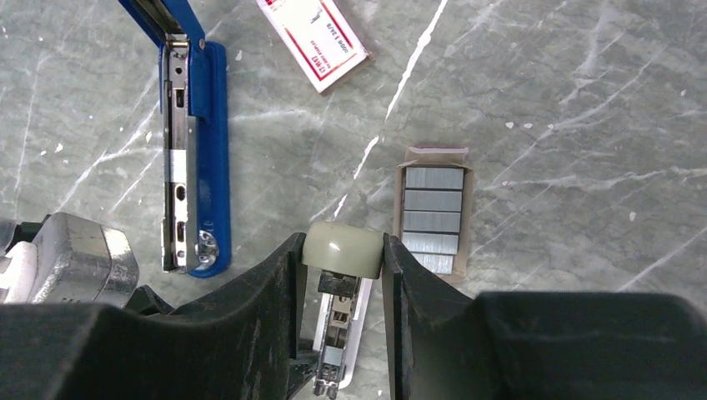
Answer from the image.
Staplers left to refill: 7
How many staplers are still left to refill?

There are 7 staplers left to refill.

I'm trying to figure out if the staples located at (432, 218) or pixel (206, 311) is closer to the camera. Which?

pixel (206, 311)

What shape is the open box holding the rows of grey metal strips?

Rectangular

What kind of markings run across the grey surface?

White marble-like veins

the blue stapler located at (216, 159) further than 40 cm from cam

no

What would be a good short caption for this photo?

Gripper holding a stapler over a marbled surface

